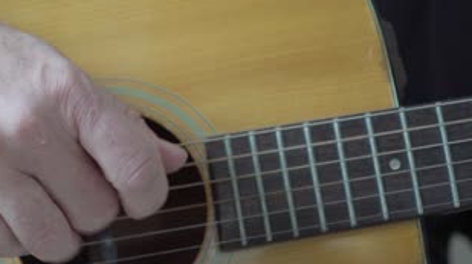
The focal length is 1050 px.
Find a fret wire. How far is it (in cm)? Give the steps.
Location: (315, 177)
Endpoints: (304, 122), (324, 231)
Apparent size = √((324 - 304)² + (231 - 122)²) = 111 px
Physical size ≈ 5.3 cm
Depth = focal length × physical size / apparent size = 1050 × 5.3 / 111 = 50.1 cm
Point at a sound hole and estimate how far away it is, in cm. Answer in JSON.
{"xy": [133, 252], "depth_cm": 56.4}
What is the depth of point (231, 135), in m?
0.51
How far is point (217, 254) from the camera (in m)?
0.51
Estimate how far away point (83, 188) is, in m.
0.46
